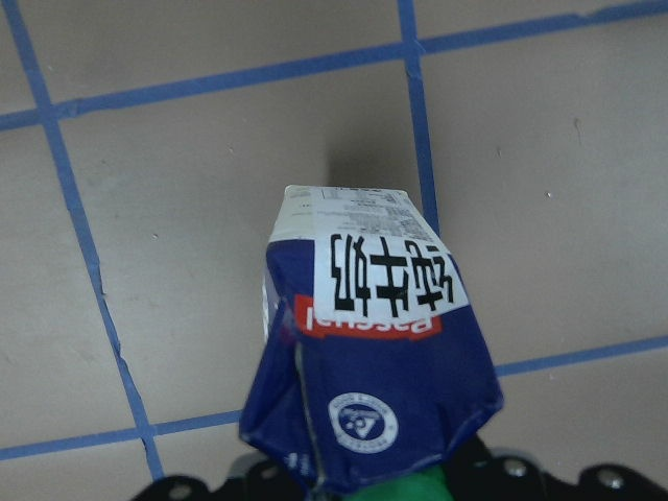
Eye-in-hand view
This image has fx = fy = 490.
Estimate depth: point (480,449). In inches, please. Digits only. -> 4.8
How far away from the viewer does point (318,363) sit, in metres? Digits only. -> 0.131
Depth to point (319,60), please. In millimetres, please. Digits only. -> 319
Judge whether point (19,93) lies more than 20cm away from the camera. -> yes
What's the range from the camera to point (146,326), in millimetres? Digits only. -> 360
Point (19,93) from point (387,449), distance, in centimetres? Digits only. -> 33.4
